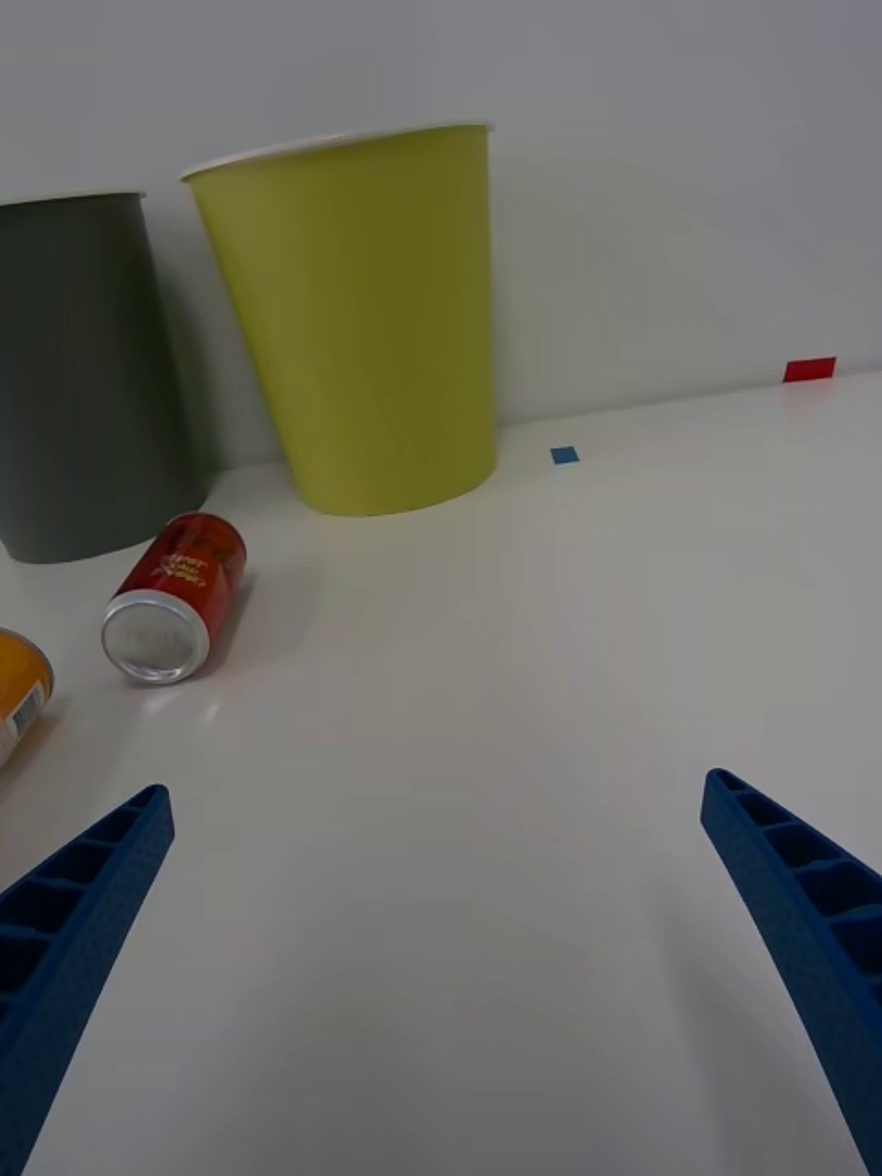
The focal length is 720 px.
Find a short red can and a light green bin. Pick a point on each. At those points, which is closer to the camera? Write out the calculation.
Short red can: at (173, 596), depth ≈ 33.6 cm
Light green bin: at (362, 331), depth ≈ 44.6 cm
Comparison: 33.6 < 44.6
Answer: short red can
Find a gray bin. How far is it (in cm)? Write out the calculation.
Location: (76, 405)
Edges: (105, 195), (105, 552)
Size in the image = 552 - 195 = 357 px
Physical size ≈ 23.7 cm
Distance = focal length * physical size / size in the image = 720 * 23.7 / 357 = 47.8 cm
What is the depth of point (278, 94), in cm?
52.6
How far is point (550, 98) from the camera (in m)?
0.53
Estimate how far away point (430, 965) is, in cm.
20.5
